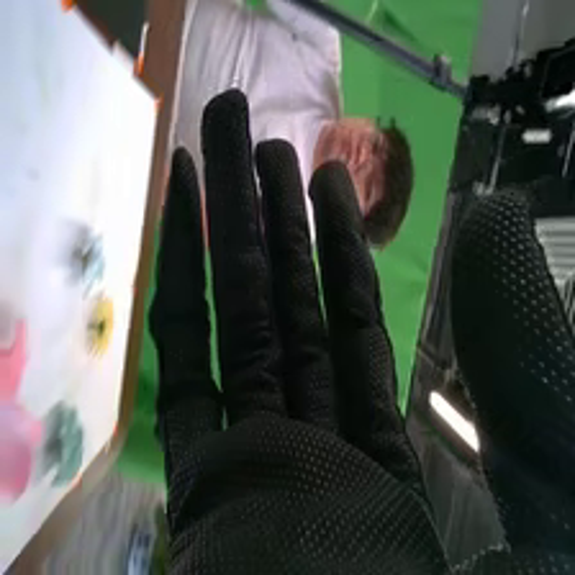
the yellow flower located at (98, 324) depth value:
13.8 in
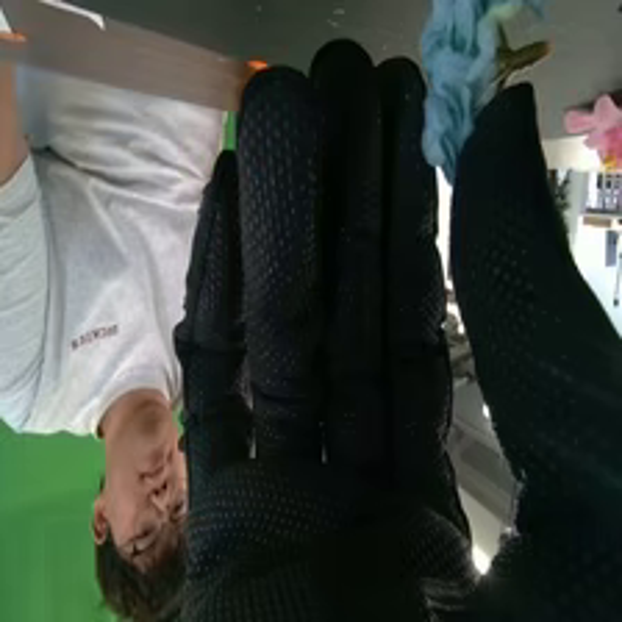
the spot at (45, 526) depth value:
41.7 in
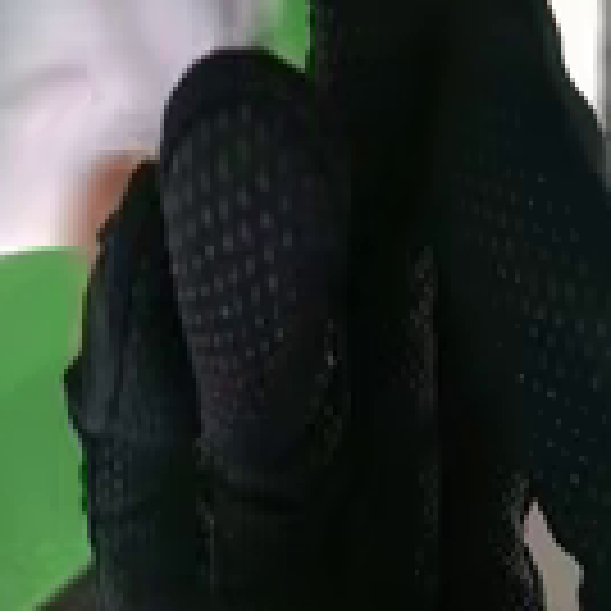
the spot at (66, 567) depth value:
54.5 in
